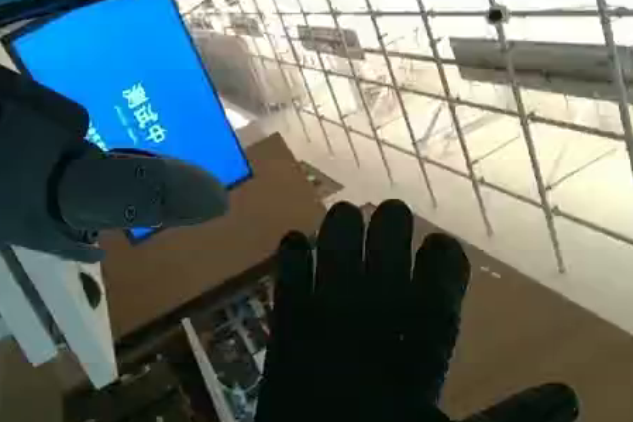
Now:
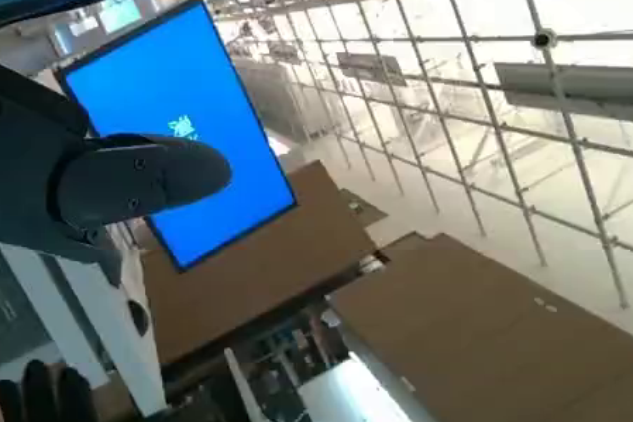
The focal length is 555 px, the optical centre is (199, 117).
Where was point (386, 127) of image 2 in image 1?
[345, 101]
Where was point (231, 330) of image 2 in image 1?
[189, 301]
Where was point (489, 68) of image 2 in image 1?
[445, 43]
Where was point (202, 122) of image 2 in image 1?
[156, 92]
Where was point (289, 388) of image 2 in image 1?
[246, 356]
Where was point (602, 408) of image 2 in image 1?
[538, 366]
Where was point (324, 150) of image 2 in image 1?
[284, 123]
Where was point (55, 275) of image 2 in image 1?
[2, 250]
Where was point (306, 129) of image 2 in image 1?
[266, 102]
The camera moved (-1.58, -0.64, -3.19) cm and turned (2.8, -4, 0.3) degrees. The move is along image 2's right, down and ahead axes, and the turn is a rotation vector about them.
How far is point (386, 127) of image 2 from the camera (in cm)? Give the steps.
Same point in image 1: (345, 101)
Lens distortion: small
Without the rotation = (345, 101) rotated by (-2.8, 4, -0.3) degrees = (387, 127)
Parallax in x = 387 − 386 = 1 px, too small to triangulate
Depth ≈ 501.1 cm
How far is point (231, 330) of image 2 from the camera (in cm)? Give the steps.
Same point in image 1: (189, 301)
Lens distortion: small
Without the rotation = (189, 301) rotated by (-2.8, 4, -0.3) degrees = (229, 332)
Parallax in x = 229 − 231 = -2 px, too small to triangulate
Depth ≈ 346.2 cm
